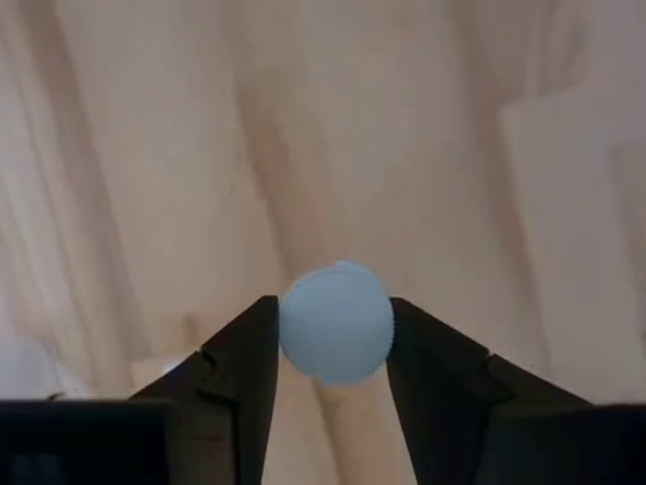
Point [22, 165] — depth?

306 millimeters

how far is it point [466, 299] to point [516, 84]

121 millimeters

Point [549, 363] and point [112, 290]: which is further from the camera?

point [112, 290]

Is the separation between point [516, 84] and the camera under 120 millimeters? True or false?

false

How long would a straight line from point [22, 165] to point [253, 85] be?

187 millimeters

